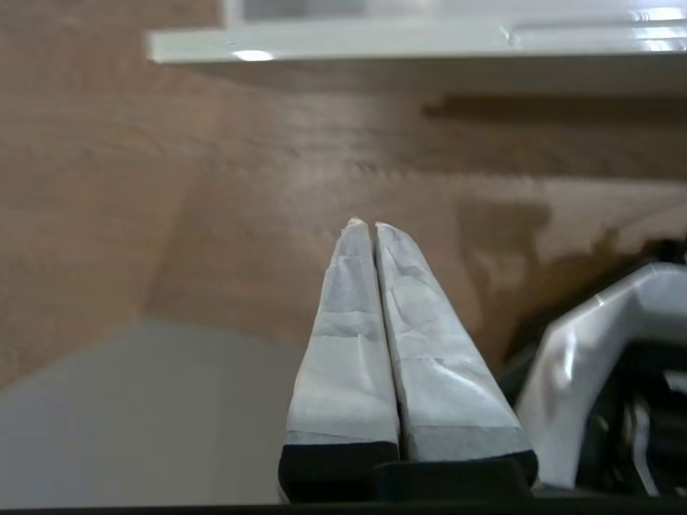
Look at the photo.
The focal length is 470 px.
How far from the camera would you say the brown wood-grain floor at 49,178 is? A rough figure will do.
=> 107 cm
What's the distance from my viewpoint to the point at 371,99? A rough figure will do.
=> 86 cm
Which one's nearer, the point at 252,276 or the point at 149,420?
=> the point at 149,420
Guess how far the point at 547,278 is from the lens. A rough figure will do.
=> 86 cm
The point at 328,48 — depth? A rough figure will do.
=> 28 cm
